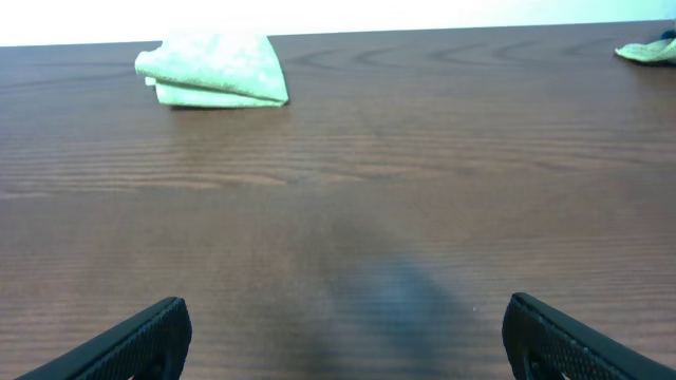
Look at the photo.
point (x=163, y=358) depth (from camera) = 0.084 m.
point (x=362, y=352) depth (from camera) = 0.214 m.
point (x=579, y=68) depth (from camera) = 0.468 m.
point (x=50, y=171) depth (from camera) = 0.341 m.
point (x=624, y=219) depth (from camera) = 0.283 m.
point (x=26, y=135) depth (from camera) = 0.384 m.
